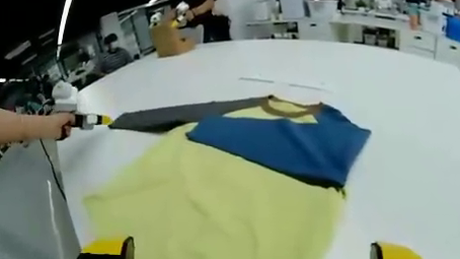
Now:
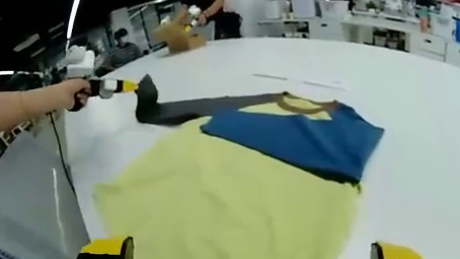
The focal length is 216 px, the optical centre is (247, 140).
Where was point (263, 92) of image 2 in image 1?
[249, 96]
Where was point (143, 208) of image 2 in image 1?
[130, 217]
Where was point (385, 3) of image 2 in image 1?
[375, 1]
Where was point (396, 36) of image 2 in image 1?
[386, 33]
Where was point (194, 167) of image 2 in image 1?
[179, 174]
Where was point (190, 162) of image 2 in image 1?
[176, 169]
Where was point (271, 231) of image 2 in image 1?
[254, 238]
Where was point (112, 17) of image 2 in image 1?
[102, 23]
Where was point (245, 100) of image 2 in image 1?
[231, 104]
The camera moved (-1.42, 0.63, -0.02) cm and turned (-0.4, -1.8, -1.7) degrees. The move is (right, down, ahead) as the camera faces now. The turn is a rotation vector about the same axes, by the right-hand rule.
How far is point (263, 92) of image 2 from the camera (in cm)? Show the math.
Same point in image 1: (249, 96)
Lens distortion: small
With the camera's turn undone = (249, 96) rotated by (0.4, 1.8, 1.7) degrees = (257, 95)
Parallax in x = 257 - 263 = -6 px, too small to triangulate
Depth by eye ~ 50.4 cm
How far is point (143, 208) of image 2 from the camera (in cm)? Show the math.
Same point in image 1: (130, 217)
Lens distortion: too large to triangulate
Depth by eye ~ 26.4 cm
